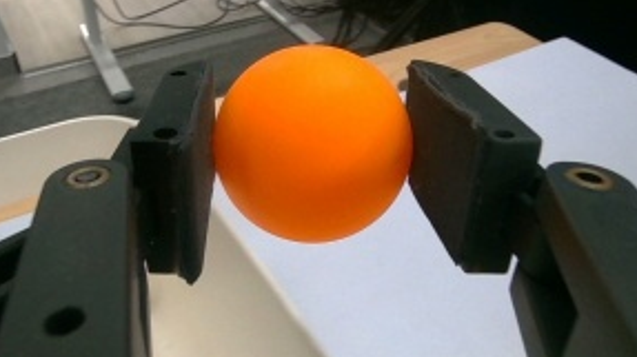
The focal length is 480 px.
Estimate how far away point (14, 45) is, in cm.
184.7
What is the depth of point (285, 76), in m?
0.106
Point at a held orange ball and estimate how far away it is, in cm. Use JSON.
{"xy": [311, 143], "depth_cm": 10.1}
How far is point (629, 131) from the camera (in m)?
0.500
